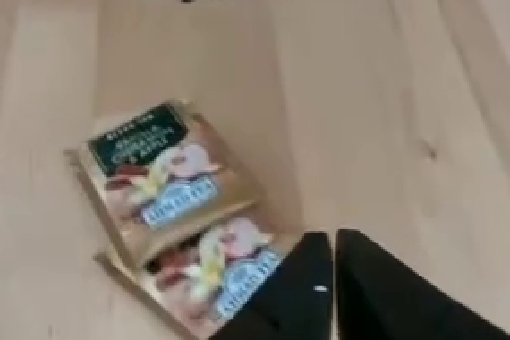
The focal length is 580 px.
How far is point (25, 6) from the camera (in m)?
0.333
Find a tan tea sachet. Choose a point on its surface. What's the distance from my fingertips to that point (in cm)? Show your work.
Where the fingertips would meet: pixel (334, 261), depth: about 11.0 cm
Tan tea sachet: pixel (165, 181), depth: about 25.9 cm
Forward = object depth - fingertip depth = 25.9 - 11.0 = 14.9 cm
Right of the fingertips: about -6.2 cm
Down from the fingertips: about -1.0 cm
Distance = sqrt(forward^2 + right^2 + down^2) = sqrt(14.9^2 + (-6.2)^2 + (-1.0)^2) = 16.2 cm
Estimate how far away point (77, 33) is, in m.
0.321
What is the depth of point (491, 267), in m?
0.240
